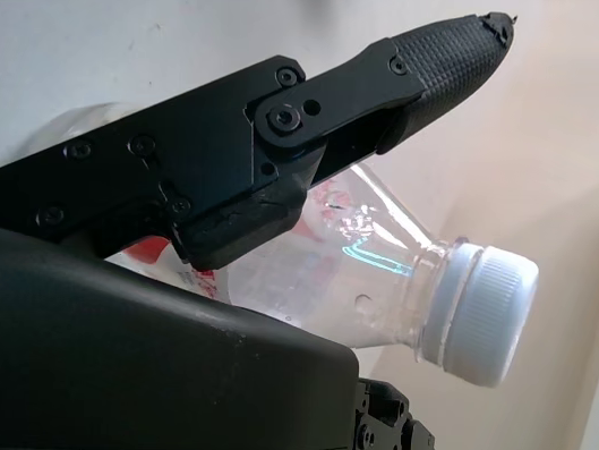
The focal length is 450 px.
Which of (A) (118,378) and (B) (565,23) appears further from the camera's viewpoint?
(B) (565,23)

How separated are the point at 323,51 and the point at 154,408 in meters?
0.30

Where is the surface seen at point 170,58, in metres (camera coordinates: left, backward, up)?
(0.062, -0.220, 0.080)

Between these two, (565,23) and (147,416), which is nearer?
(147,416)

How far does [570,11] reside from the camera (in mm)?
917

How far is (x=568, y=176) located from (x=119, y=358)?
40.29 inches

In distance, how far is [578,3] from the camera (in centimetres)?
91.5

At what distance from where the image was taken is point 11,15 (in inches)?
6.43

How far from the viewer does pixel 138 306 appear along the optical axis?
0.194 feet

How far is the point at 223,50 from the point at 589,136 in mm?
918

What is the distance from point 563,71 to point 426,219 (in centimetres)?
56.9

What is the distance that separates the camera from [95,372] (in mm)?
55

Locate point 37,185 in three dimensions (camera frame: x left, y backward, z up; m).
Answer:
(0.041, -0.072, 0.006)

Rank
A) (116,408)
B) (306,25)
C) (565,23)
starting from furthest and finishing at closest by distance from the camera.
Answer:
(565,23) → (306,25) → (116,408)

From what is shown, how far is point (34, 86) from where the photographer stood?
0.574 ft

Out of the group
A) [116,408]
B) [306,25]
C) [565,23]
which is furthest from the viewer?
[565,23]

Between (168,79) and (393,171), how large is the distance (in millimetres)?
322

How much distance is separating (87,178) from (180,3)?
173 mm

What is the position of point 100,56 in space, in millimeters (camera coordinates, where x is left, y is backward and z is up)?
(83, -192, 70)

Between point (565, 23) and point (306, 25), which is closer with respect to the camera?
point (306, 25)

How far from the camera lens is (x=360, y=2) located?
340 millimetres

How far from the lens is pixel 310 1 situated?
29.3 centimetres

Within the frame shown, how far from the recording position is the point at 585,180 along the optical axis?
2.902 ft
